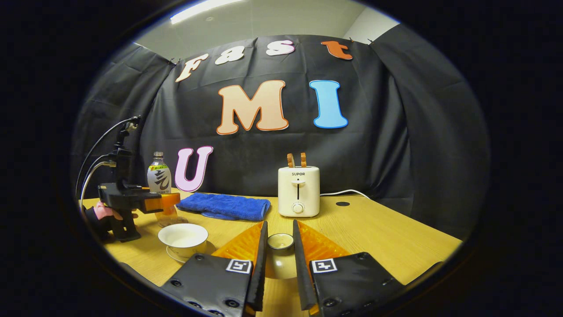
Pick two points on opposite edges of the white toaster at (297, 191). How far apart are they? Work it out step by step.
Real size: about 13.1 cm
Opposite edges: (278, 191), (319, 191)
Size in pixels = 319 - 278 = 41 px
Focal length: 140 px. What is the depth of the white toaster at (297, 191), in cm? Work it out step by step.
Distance from the camera = focal length * real size / size in pixels = 140 * 13.1 / 41 = 44.7 cm
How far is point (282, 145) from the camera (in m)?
0.702
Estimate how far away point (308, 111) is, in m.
0.660
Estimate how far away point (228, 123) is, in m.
0.717
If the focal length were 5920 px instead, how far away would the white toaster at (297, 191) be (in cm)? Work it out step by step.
Distance from the camera = focal length * real size / size in pixels = 5920 * 13.1 / 41 = 1891.5 cm
